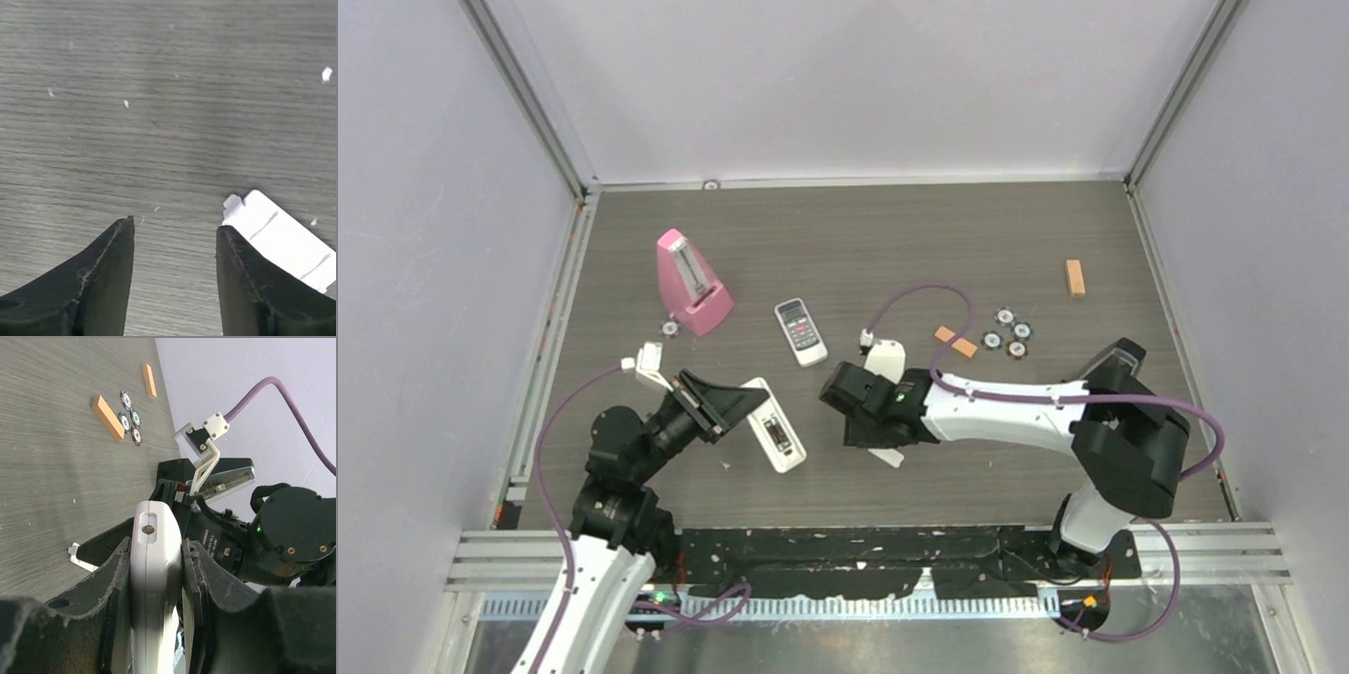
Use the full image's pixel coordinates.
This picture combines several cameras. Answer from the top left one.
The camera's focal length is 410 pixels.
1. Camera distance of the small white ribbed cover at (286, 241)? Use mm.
179
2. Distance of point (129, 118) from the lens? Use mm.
177
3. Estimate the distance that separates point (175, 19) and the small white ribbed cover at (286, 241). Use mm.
104
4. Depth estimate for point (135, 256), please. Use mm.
201
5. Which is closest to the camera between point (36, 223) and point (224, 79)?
point (224, 79)
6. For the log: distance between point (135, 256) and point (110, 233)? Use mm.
73
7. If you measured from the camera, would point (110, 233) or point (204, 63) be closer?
point (110, 233)
